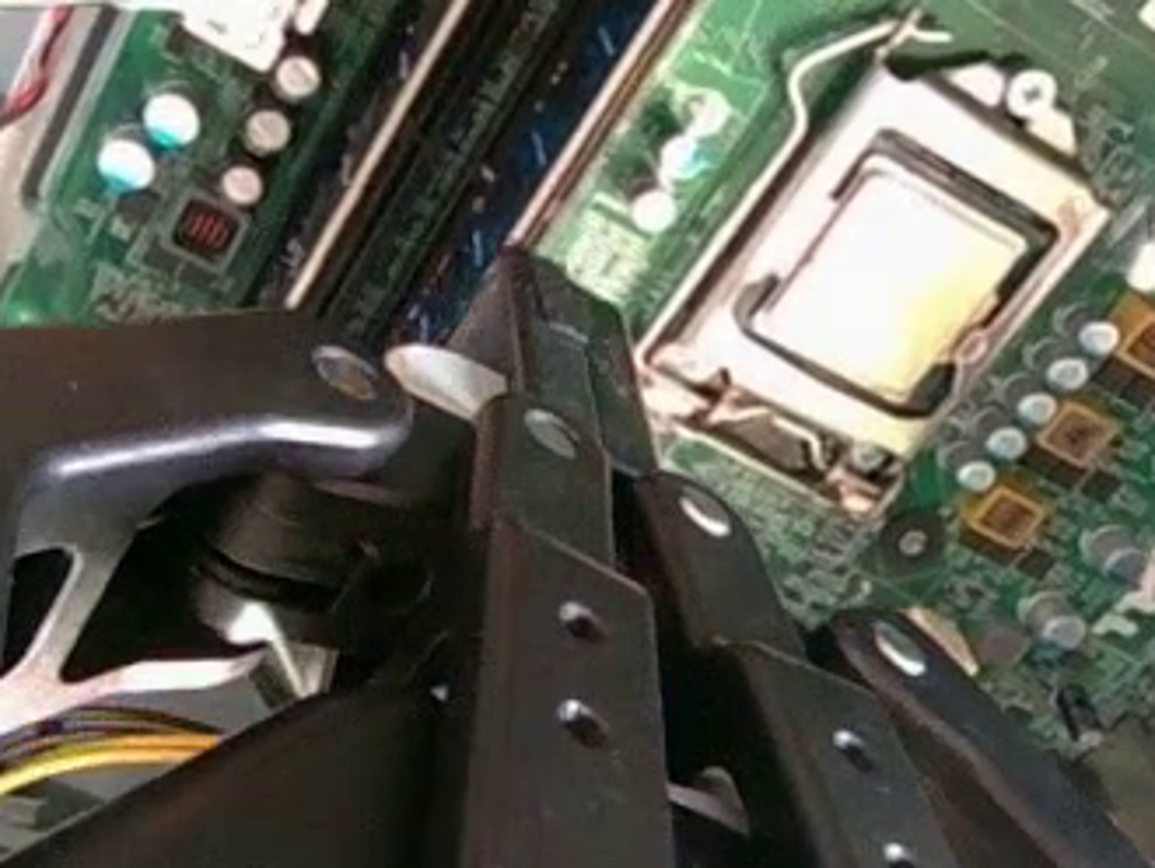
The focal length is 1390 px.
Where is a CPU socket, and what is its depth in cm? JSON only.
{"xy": [904, 232], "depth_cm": 21.2}
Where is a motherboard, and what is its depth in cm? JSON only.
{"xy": [1020, 71], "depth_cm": 20.4}
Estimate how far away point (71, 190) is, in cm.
21.3
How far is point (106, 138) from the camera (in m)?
0.203
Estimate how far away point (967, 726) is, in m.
0.111
